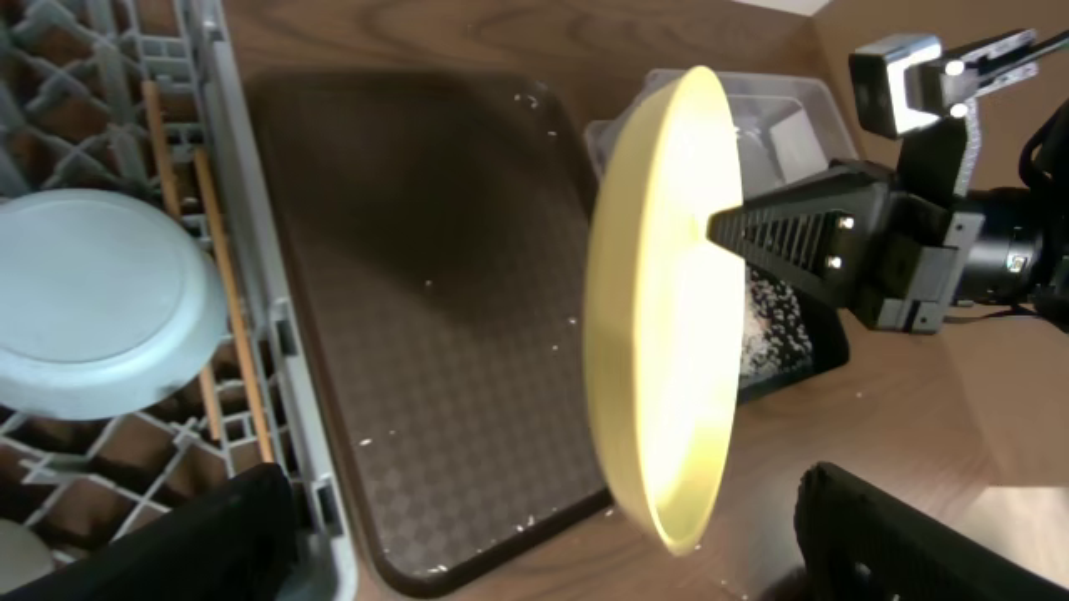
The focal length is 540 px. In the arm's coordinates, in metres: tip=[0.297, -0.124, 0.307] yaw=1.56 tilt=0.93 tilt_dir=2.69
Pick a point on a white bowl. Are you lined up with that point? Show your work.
White bowl: pixel (112, 299)
Where the gripper would land if lowered straight down: (316, 496)
Gap right in the picture ~ -0.107 m
Gap up in the picture ~ 0.086 m
Picture right, in the arm's axes = (cos(yaw), sin(yaw)) = (cos(1.56), sin(1.56)) = (0.011, 1.000)
Picture up, in the arm's axes = (-sin(yaw), cos(yaw)) = (-1.000, 0.011)
Move = gap right * picture right + gap up * picture up = -0.107 * (0.011, 1.000) + 0.086 * (-1.000, 0.011) = (-0.087, -0.106) m
New position = tip + move = (0.297, -0.124) + (-0.087, -0.106) = (0.210, -0.230) m
Length of the move = sqrt((-0.087)**2 + (-0.106)**2) = 0.137 m
Lined up (within 0.02 m)? 0.137 >= 0.02, so no
